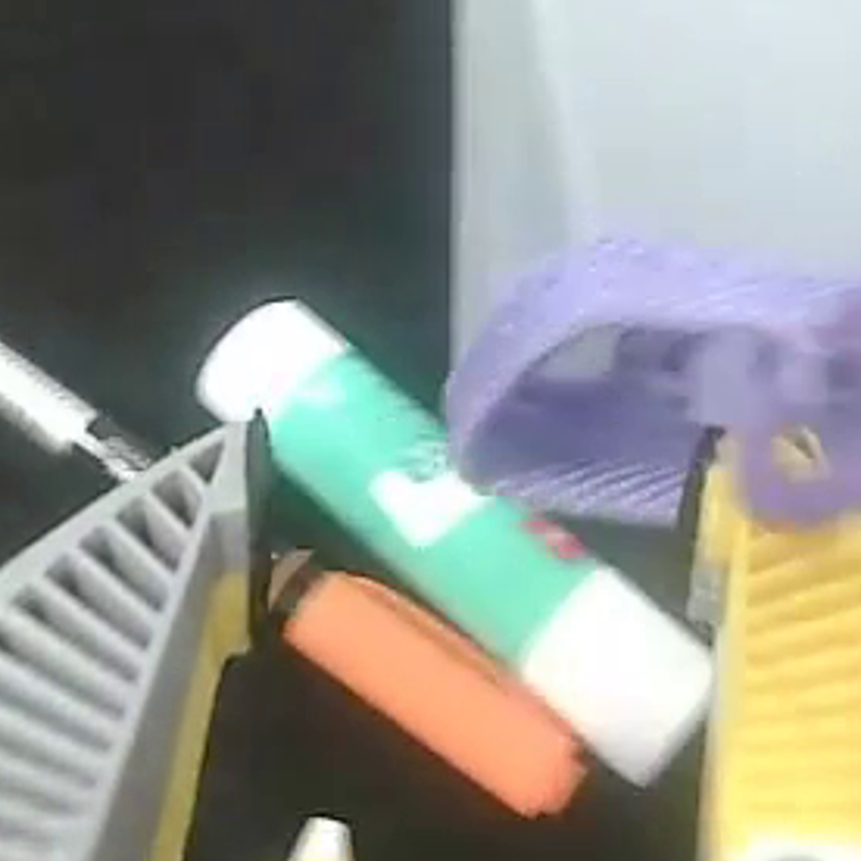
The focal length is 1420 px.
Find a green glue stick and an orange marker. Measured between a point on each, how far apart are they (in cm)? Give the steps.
Green glue stick: pixel (588, 644), depth ~ 19.2 cm
Orange marker: pixel (400, 659), depth ~ 19.6 cm
Difference in the image plane ~ 2.6 cm
Depth difference = 19.6 - 19.2 = 0.4 cm
Straight-line distance = sqrt(difference in the image plane**2 + depth difference**2) = sqrt(2.6**2 + 0.4**2) = 2.6 cm
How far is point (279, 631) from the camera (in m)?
0.206
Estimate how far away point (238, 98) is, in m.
0.268
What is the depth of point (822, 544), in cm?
11.2
